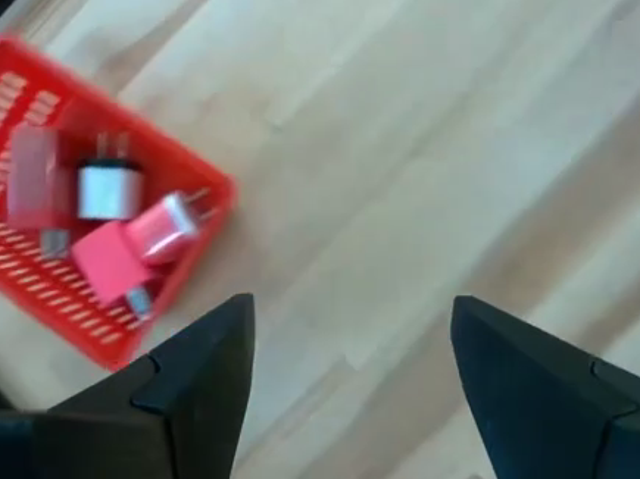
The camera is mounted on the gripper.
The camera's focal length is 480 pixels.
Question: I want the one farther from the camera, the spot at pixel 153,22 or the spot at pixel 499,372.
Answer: The spot at pixel 153,22

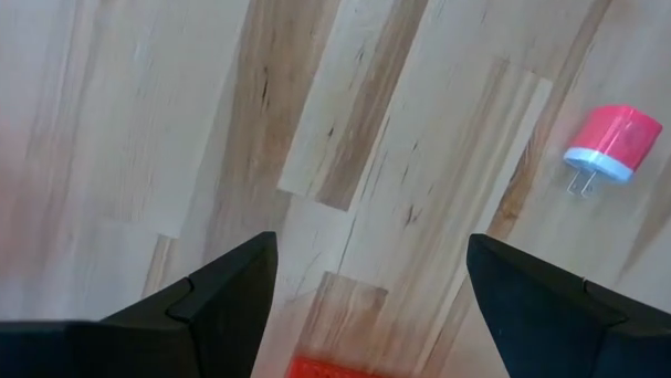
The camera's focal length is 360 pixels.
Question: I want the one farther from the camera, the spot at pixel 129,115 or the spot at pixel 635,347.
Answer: The spot at pixel 129,115

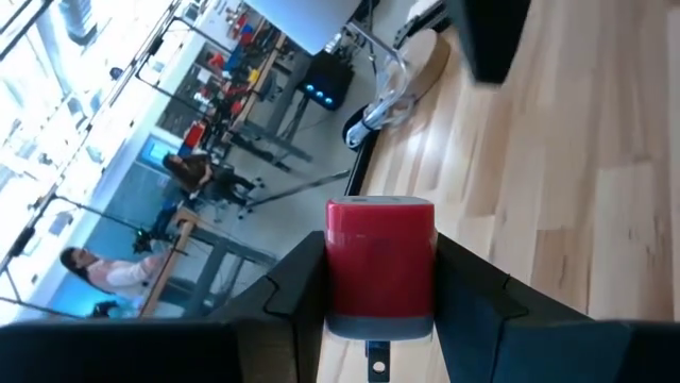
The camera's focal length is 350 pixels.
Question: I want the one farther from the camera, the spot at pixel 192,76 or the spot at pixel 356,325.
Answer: The spot at pixel 192,76

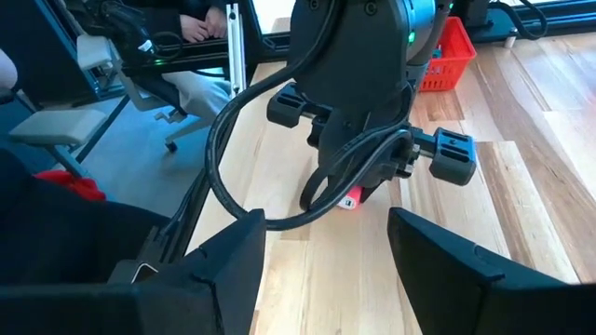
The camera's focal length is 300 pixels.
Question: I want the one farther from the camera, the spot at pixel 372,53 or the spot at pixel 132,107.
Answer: The spot at pixel 132,107

